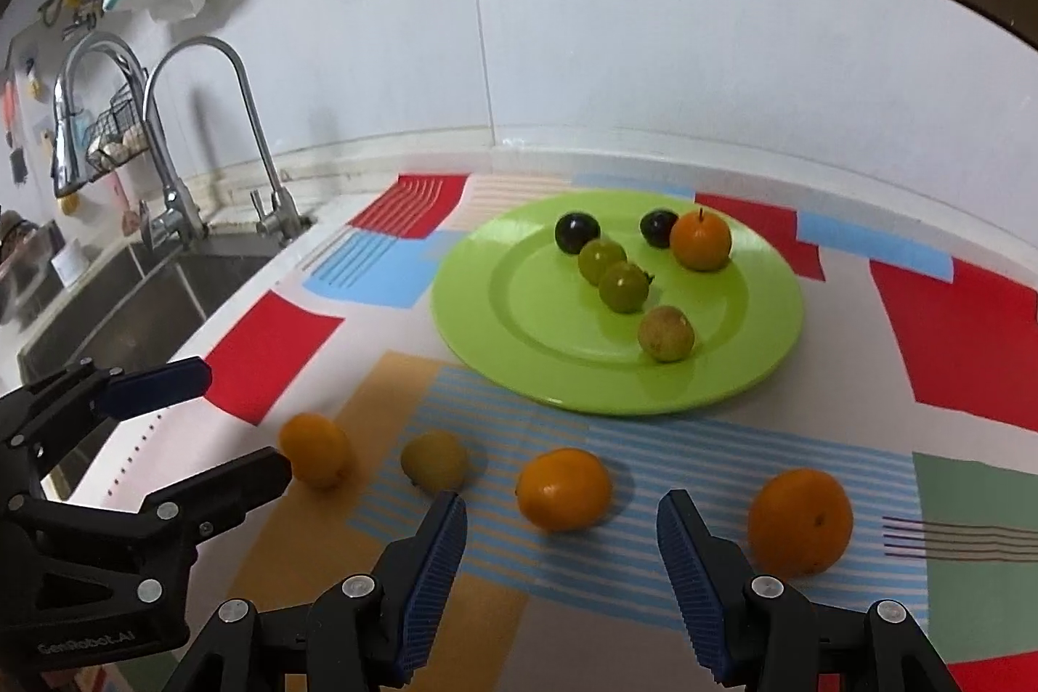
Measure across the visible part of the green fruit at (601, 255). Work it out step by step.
Real span ≈ 2.8 cm
Edges: (581, 274), (615, 243)
Span in the image = √((615 − 581)² + (274 − 243)²) = 46 px
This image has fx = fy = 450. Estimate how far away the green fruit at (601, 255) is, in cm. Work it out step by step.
Depth = focal length × real span / span in the image = 450 × 2.8 / 46 = 27.4 cm
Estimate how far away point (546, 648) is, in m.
0.136
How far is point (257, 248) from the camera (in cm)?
41.5
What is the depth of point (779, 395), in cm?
20.7
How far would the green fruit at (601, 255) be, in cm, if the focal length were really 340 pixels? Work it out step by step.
Depth = focal length × real span / span in the image = 340 × 2.8 / 46 = 20.7 cm
